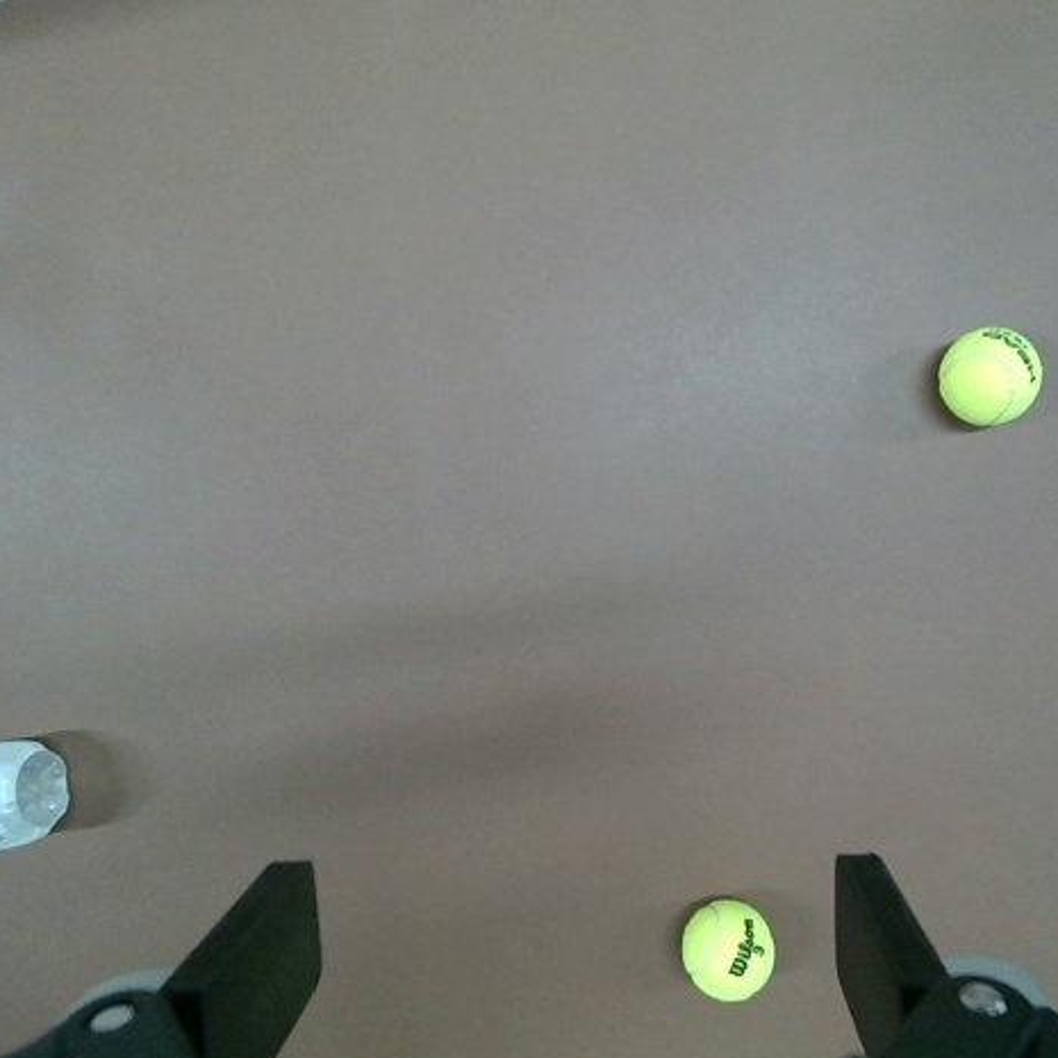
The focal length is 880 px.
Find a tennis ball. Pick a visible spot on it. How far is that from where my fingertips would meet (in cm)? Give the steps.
Where the fingertips would meet: pixel (577, 870), depth ≈ 16.4 cm
Tennis ball: pixel (731, 945), depth ≈ 62.8 cm
Forward = object depth - fingertip depth = 62.8 - 16.4 = 46.4 cm
Right of the fingertips ≈ 7.9 cm
Down from the fingertips ≈ 22.4 cm
Total distance = √(forward² + right² + down²) = √(46.4² + 7.9² + 22.4²) = 52.1 cm
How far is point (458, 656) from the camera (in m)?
0.660
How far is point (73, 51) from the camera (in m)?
0.611
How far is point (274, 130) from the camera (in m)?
0.617
